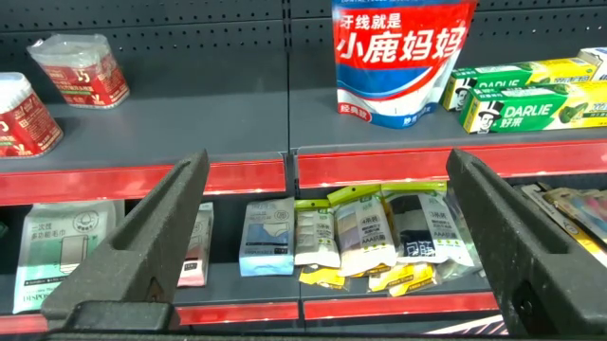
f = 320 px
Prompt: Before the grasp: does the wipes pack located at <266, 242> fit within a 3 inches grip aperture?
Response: no

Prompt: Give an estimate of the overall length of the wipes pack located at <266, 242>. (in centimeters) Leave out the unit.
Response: 17.9

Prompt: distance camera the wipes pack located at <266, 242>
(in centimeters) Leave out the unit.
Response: 71.5

